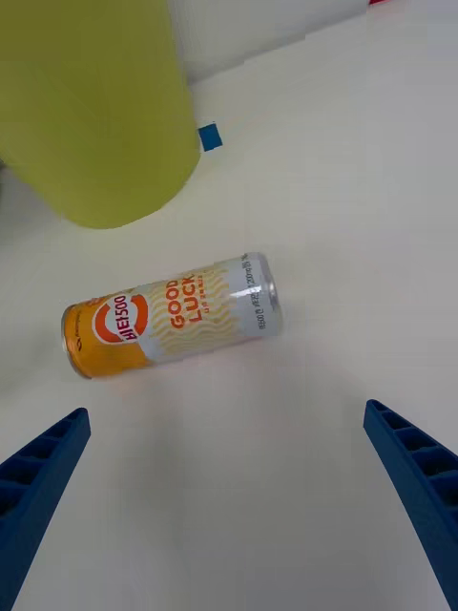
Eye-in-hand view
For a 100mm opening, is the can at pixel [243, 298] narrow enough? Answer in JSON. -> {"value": true}
